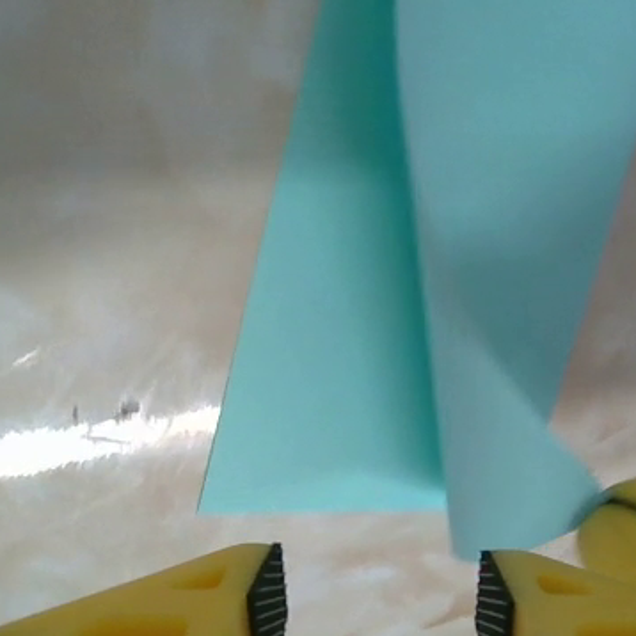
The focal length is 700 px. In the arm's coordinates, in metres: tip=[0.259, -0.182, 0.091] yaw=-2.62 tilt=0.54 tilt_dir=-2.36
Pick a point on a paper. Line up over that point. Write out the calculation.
Paper: pixel (524, 13)
Spot straight below the gripper: (211, 383)
Offset right in the picture ~ 0.080 m
Offset up in the picture ~ 0.081 m
Picture right, in the arm's axes = (cos(yaw), sin(yaw)) = (cos(-2.62), sin(-2.62)) = (-0.867, -0.498)
Picture up, in the arm's axes = (-sin(yaw), cos(yaw)) = (0.498, -0.867)
Move = offset right * picture right + offset up * picture up = 0.080 * (-0.867, -0.498) + 0.081 * (0.498, -0.867) = (-0.029, -0.110) m
New position = tip + move = (0.259, -0.182) + (-0.029, -0.110) = (0.230, -0.292) m
Length of the move = sqrt((-0.029)**2 + (-0.110)**2) = 0.114 m
Already lined up (within 0.02 m)? 0.114 >= 0.02, so no
